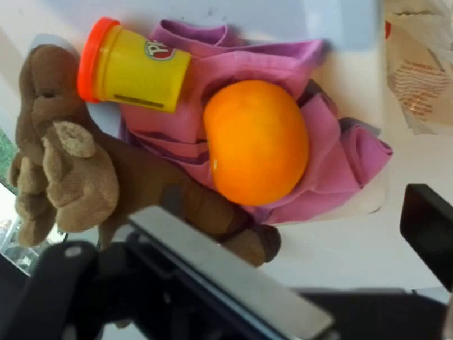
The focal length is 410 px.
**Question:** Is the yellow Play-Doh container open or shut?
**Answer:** Shut, with its lid on

**Question:** Quick question, how long is the thing at 140,69? Reply in plain English.
**Answer:** The longest measurement of the thing at 140,69 is around 5.8 centimetres.

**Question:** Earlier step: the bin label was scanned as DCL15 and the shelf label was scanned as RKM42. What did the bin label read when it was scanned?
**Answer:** The bin label read DCL15.

**Question:** Tell me: the fruit at 255,144 or the plush toy at 150,177, which is nearer the camera? Reply in plain English.
**Answer:** Out of the fruit at 255,144 and the plush toy at 150,177, closest to the camera is the fruit.

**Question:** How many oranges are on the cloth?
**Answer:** One

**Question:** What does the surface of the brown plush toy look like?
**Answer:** It looks soft and fuzzy, like plush fabric.

